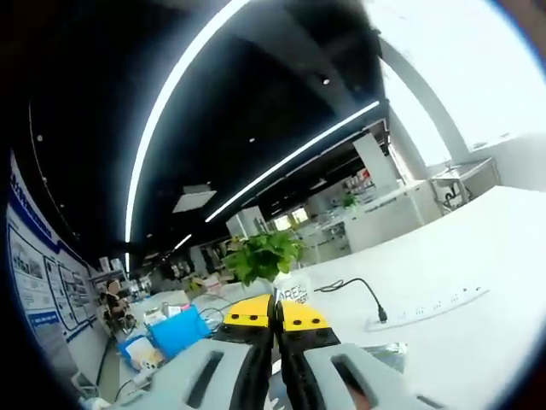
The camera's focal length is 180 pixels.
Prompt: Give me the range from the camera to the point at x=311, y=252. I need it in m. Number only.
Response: 3.94

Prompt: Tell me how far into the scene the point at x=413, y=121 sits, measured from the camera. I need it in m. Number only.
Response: 2.29

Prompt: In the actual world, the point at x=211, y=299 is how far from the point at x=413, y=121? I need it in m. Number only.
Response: 3.77

